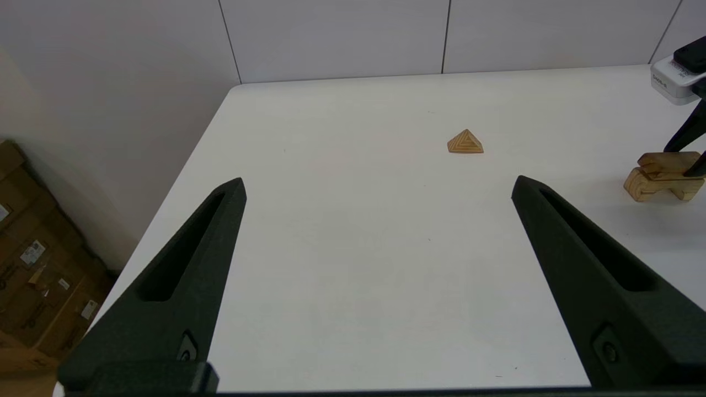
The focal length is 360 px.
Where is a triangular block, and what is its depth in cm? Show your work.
Position in the image: (464, 144)
Opposite edges: (449, 141), (479, 141)
Size in pixels = 479 - 449 = 30 px
Real size ≈ 4.1 cm
Depth = focal length × real size / size in pixels = 360 × 4.1 / 30 = 49.2 cm
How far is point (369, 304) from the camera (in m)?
0.32
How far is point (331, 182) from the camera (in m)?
0.46
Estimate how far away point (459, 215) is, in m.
0.41
